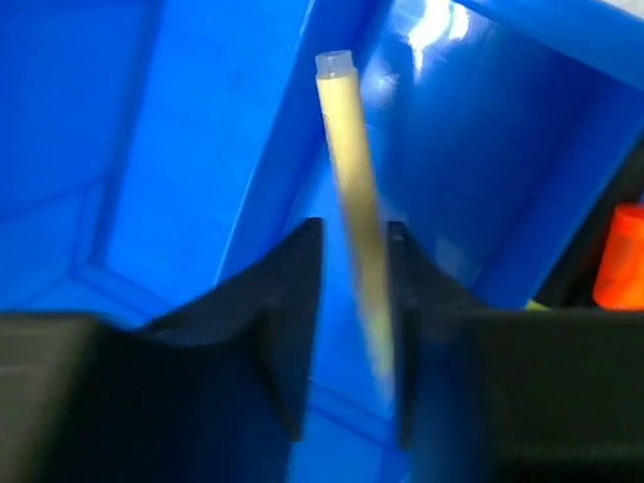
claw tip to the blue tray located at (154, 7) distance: 12.3 cm
